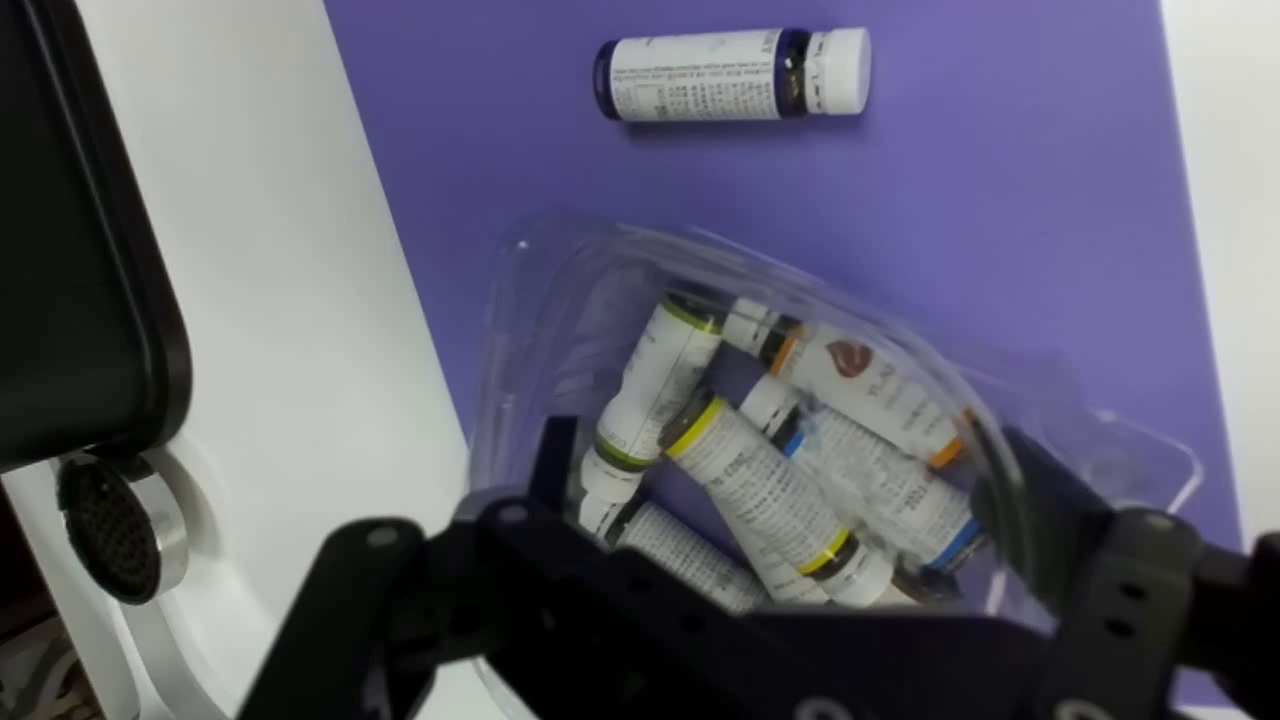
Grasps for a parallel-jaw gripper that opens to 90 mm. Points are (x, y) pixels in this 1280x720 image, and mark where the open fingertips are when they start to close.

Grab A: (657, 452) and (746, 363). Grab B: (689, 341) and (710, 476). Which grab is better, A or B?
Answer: A

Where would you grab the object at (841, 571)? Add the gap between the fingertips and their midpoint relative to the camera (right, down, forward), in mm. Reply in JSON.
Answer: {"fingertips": [[773, 591], [819, 412]], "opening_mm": 63, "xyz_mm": [47, 44, 224]}

